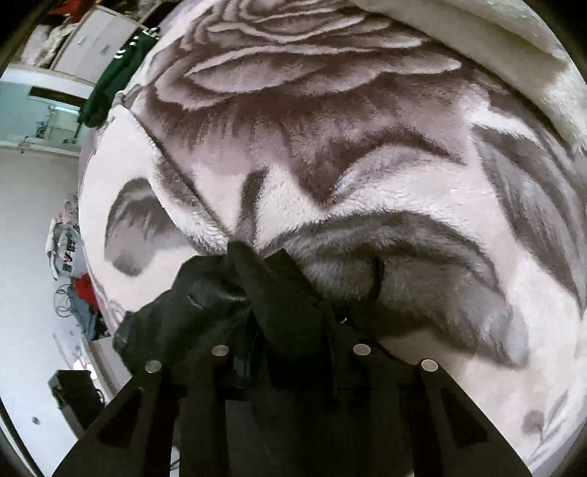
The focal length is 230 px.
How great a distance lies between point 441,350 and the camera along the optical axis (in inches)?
4.84

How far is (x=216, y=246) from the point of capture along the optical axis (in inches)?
6.68
